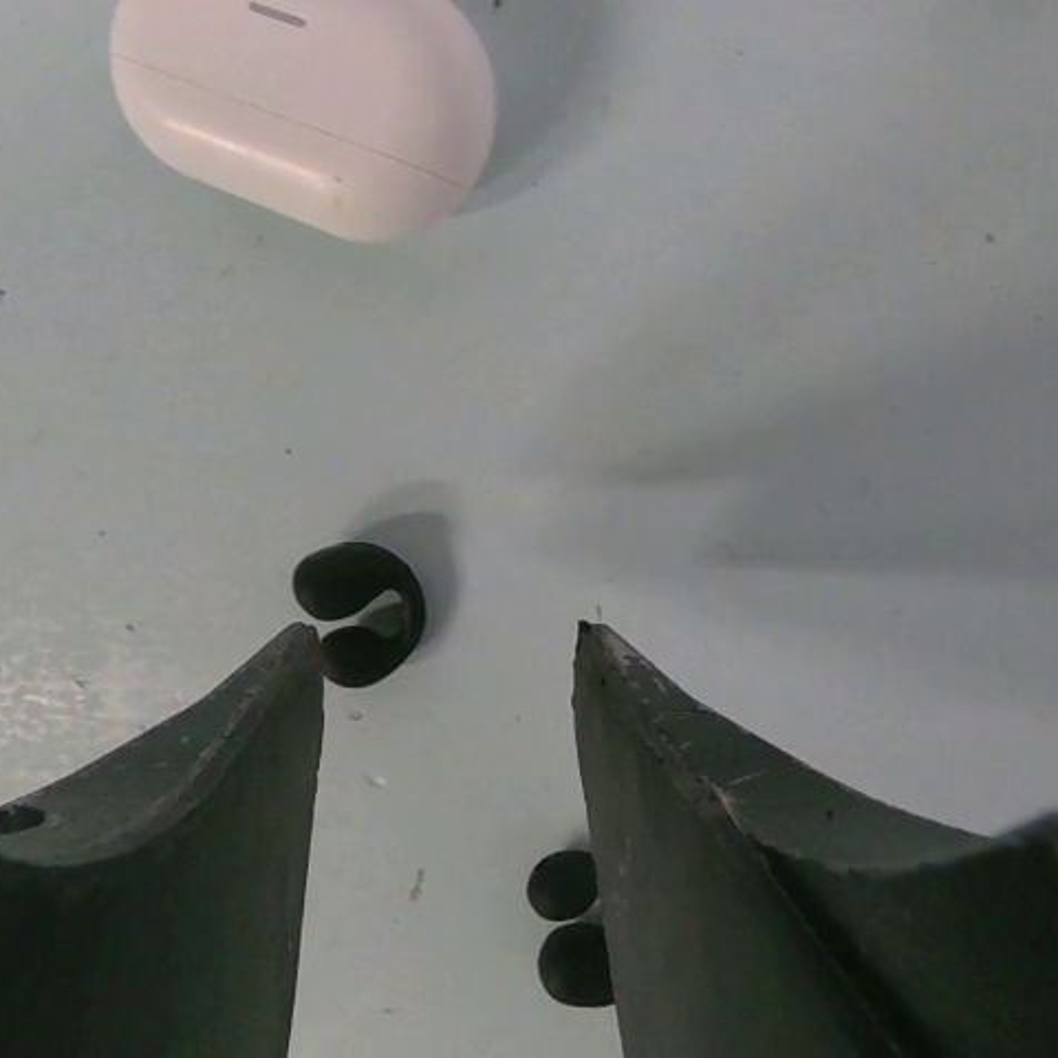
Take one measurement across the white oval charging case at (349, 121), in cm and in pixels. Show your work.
Real size ~ 6.2 cm
Opposite edges: (128, 121), (494, 121)
Size in the image = 494 - 128 = 366 px
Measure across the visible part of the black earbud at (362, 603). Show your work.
Real size ~ 2.6 cm
Opposite edges: (339, 545), (389, 672)
Size in the image = sqrt((389 - 339)**2 + (672 - 545)**2) = 136 px
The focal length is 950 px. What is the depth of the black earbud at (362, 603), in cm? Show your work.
Distance from the camera = focal length * real size / size in the image = 950 * 2.6 / 136 = 18.2 cm
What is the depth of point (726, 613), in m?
0.160
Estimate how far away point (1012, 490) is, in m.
0.143
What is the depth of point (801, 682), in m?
0.158
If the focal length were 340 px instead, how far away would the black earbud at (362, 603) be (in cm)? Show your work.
Distance from the camera = focal length * real size / size in the image = 340 * 2.6 / 136 = 6.5 cm
